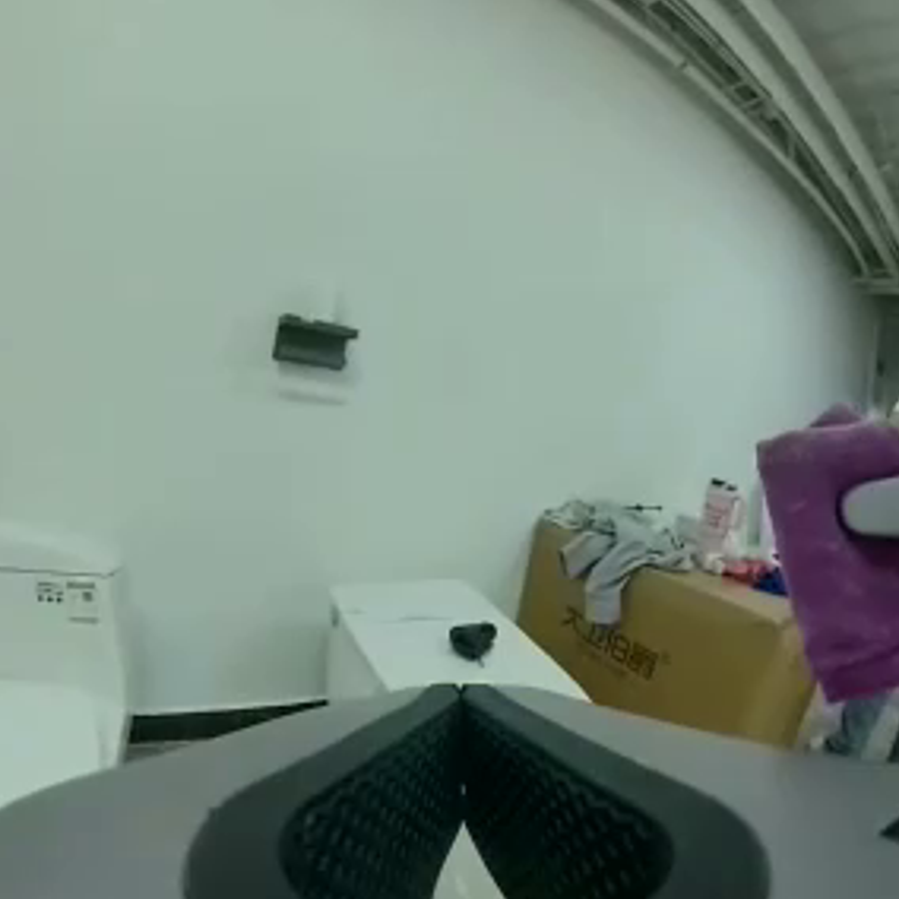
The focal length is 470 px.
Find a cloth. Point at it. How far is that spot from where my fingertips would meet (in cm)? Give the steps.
Where the fingertips would meet: pixel (491, 670), depth ≈ 11.0 cm
Cloth: pixel (618, 539), depth ≈ 124.7 cm
Ahead = object depth − fingertip depth = 124.7 − 11.0 = 113.7 cm
Right of the fingertips ≈ 42.9 cm
Down from the fingertips ≈ 18.7 cm
Straight-line distance = √(ahead² + right² + down²) = √(113.7² + 42.9² + 18.7²) = 123.0 cm
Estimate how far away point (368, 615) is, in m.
0.997
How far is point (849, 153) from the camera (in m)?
1.615
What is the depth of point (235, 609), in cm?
107.4
